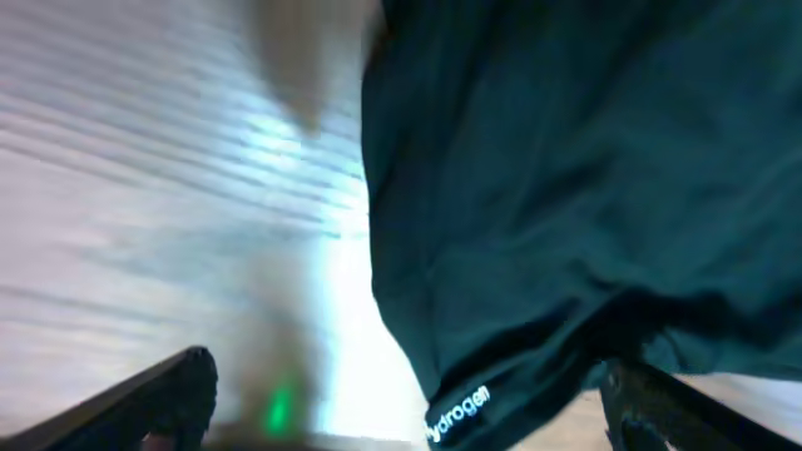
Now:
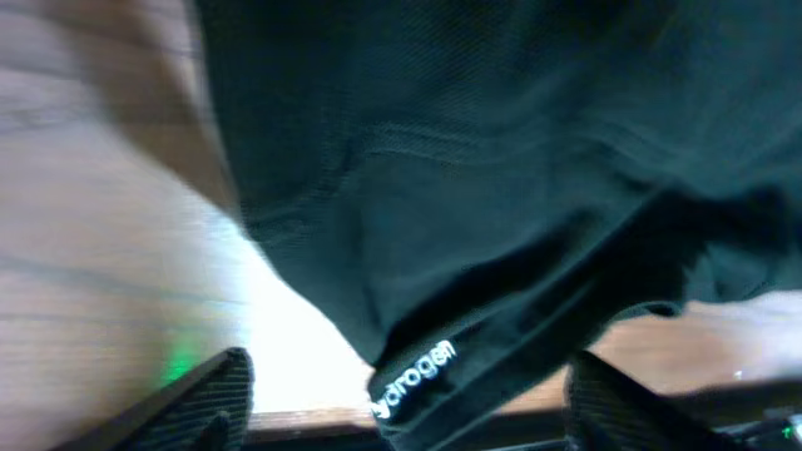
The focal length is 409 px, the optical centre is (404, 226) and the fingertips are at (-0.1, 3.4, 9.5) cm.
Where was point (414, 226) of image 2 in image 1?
[466, 299]
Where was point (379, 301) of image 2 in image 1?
[439, 351]
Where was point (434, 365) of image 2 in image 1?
[474, 405]
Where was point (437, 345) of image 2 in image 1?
[478, 389]
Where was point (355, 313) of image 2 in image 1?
[425, 360]
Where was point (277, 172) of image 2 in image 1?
[395, 264]
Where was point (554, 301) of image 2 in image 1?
[557, 360]
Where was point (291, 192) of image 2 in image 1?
[400, 276]
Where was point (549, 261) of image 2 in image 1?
[552, 329]
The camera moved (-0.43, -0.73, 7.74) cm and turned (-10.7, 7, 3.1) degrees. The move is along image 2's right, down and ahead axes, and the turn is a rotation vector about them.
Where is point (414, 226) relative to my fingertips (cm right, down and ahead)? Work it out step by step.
In image 1: (466, 299)
Lens distortion: small
Corrected for the turn = (466, 299) rotated by (10.7, -7, -3.1) degrees = (417, 219)
Parallax in y = 219 - 226 = -7 px, too small to triangulate
Estimated depth ≈ 11.3 cm
Right of the camera = (x - centre x) · depth / focal length = (414 - 404) · 11.3 / 409 = 0.3 cm
Down from the camera = (y - centre y) · depth / focal length = (226 - 226) · 11.3 / 409 = 0.0 cm
From the fingertips = (right, down, depth) - fingertips = (0.3, 0.0, 11.3) - (-0.1, 3.4, 9.5) = (0.4, -3.4, 1.8) cm
Between the fingers? no
